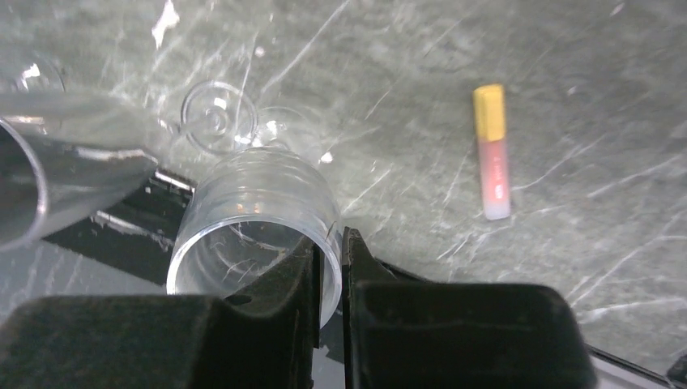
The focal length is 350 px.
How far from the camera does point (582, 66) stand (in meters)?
0.290

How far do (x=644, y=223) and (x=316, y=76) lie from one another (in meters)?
0.332

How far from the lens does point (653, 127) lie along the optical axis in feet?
0.989

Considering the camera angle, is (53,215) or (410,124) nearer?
(53,215)

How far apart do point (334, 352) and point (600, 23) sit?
0.391 metres

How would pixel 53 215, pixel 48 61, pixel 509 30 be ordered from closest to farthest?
pixel 53 215 < pixel 509 30 < pixel 48 61

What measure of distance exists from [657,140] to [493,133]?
15.1cm

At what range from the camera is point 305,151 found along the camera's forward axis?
32.0cm

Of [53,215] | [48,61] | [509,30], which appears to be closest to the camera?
[53,215]

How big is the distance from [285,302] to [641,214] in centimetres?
38.2

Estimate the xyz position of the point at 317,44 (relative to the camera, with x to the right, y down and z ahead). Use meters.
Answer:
(-0.027, -0.124, 0.293)

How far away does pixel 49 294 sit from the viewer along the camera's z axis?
37.1 centimetres

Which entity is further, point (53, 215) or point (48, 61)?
point (48, 61)

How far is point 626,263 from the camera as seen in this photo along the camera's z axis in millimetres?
339

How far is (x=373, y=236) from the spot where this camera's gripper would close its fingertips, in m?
0.195

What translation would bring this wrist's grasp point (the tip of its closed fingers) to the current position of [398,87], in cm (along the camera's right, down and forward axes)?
(4.7, -10.9, 15.1)

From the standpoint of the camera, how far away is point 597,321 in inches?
14.12

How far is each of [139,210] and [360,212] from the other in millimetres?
216

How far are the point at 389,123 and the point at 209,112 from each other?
0.526 ft

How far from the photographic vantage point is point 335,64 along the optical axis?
29.7cm

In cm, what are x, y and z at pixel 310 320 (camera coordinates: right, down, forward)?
(-1.1, 3.6, 9.9)

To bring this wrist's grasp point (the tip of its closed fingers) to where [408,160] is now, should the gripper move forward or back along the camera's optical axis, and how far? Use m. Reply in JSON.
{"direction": "forward", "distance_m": 0.169}

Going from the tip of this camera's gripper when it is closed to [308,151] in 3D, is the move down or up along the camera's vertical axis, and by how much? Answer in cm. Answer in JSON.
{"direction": "up", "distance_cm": 5.6}

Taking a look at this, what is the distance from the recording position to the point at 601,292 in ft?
1.145

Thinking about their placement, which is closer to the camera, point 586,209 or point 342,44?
point 342,44

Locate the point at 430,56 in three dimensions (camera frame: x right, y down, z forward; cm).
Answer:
(6.7, -11.4, 29.2)

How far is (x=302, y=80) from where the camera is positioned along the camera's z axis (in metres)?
0.302
